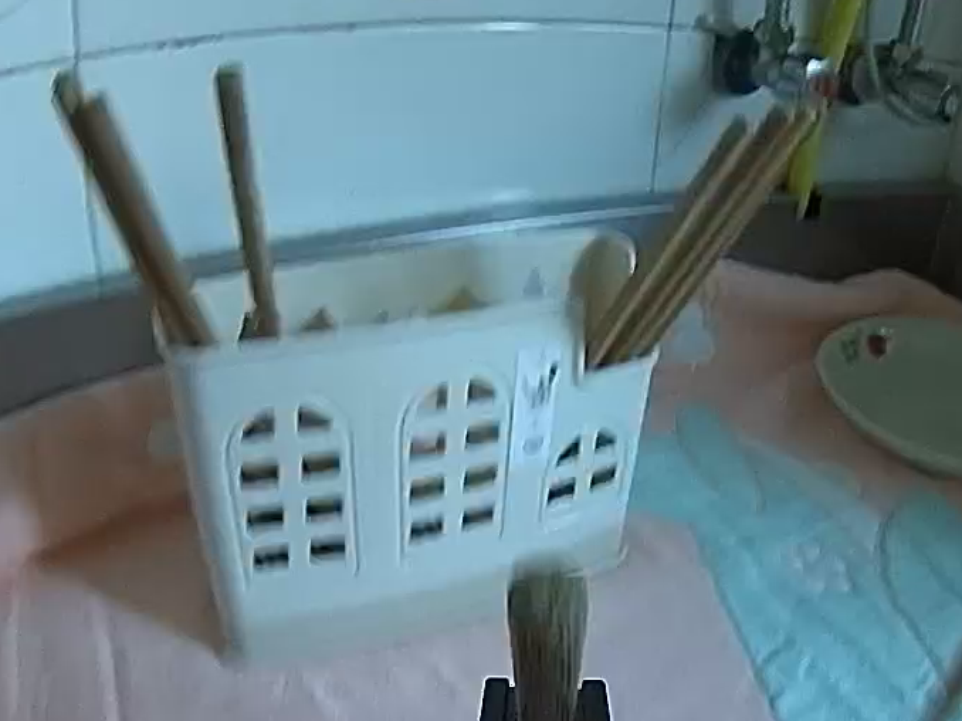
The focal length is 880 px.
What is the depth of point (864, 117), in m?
0.583
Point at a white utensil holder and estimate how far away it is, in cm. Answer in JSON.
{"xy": [376, 469], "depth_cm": 31.1}
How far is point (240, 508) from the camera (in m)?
0.299
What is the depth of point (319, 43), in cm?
37.3
